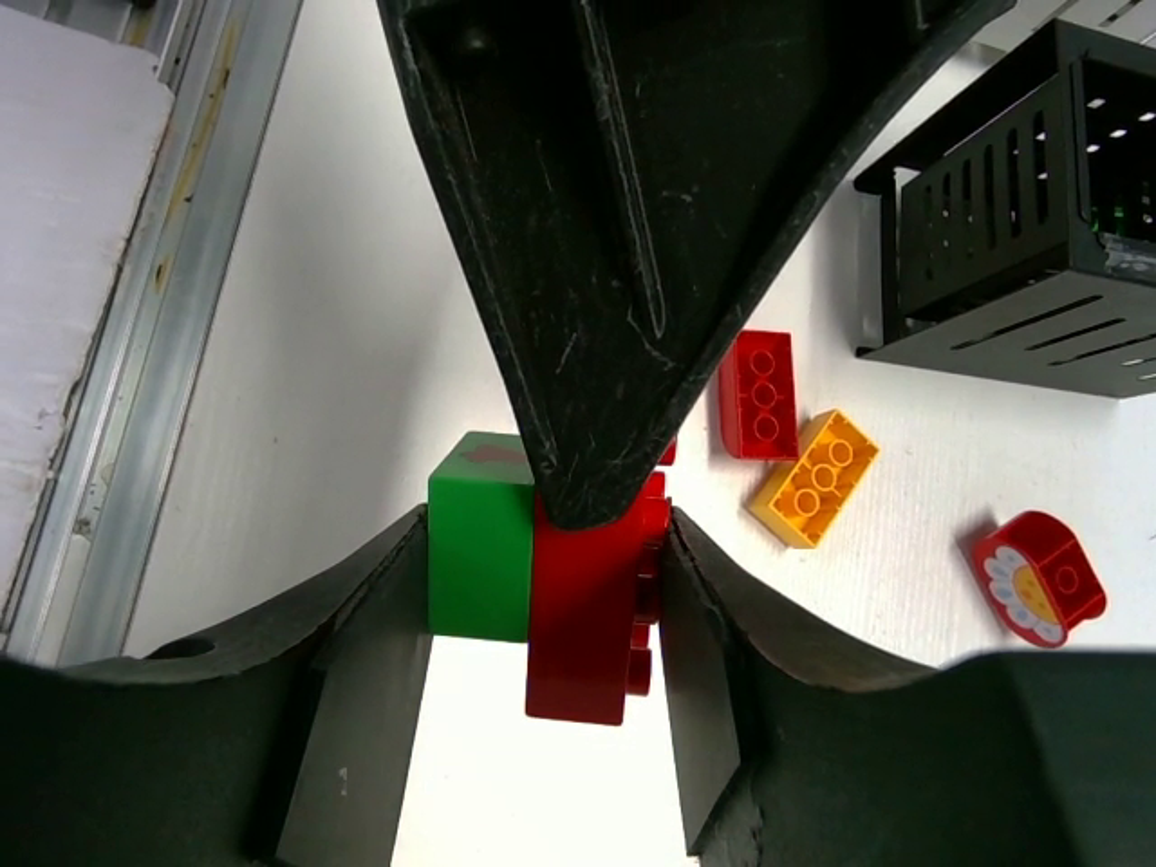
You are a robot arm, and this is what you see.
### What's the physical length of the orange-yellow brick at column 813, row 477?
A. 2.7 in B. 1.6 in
A

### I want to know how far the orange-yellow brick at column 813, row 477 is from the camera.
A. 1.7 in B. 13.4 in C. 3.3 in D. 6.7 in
B

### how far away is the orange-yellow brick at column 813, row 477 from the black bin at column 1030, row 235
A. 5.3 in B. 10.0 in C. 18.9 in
A

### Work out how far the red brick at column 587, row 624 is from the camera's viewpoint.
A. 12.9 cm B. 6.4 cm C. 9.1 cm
A

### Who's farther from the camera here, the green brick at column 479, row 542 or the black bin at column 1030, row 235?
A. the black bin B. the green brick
A

